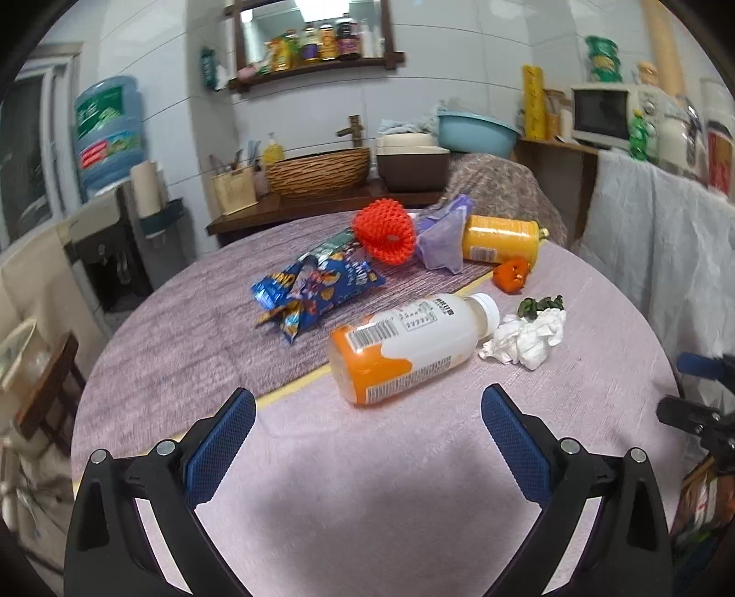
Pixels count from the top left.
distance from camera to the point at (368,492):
15.3cm
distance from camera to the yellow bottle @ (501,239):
34.0cm
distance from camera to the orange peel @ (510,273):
31.3cm
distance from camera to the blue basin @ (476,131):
77.4cm
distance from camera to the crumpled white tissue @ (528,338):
21.2cm
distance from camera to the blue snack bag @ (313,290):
26.8cm
